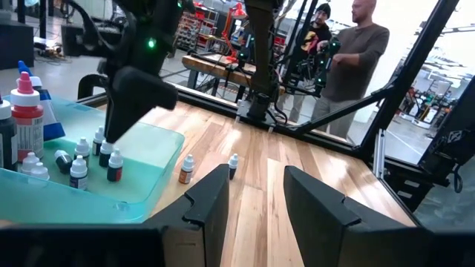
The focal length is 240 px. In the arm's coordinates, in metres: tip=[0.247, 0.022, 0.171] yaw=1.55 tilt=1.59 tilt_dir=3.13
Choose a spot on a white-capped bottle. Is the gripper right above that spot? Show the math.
White-capped bottle: at (78, 173)
Going straight down, the gripper lands: below the picture
Gap right in the picture ≈ -0.176 m
Gap up in the picture ≈ 0.162 m
Picture right, in the arm's axes = (cos(yaw), sin(yaw)) = (cos(1.55), sin(1.55)) = (0.021, 1.000)
Picture up, in the arm's axes = (-sin(yaw), cos(yaw)) = (-1.000, 0.021)
Move = gap right * picture right + gap up * picture up = -0.176 * (0.021, 1.000) + 0.162 * (-1.000, 0.021) = (-0.166, -0.173) m
Target = tip + move = (0.247, 0.022) + (-0.166, -0.173) = (0.081, -0.151) m
Distance to move = sqrt((-0.166)^2 + (-0.173)^2) = 0.240 m
Lined up (within 0.02 m)? 0.240 >= 0.02, so no
